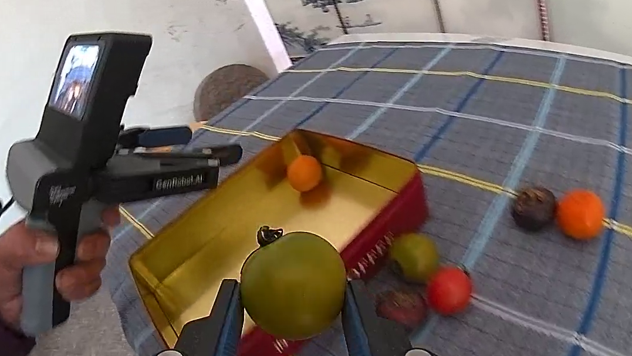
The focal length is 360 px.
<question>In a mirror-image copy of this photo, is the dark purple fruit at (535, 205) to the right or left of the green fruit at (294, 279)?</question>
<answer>left</answer>
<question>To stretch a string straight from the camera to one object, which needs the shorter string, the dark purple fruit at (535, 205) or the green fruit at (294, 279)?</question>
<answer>the green fruit</answer>
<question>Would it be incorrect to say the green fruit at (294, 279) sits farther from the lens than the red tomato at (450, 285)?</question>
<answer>yes</answer>
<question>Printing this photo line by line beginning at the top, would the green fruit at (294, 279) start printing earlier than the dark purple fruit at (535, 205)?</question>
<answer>no</answer>
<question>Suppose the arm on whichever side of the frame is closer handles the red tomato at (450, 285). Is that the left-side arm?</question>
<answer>no</answer>
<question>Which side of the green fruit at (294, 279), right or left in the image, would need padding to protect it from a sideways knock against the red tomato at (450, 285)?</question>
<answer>right</answer>
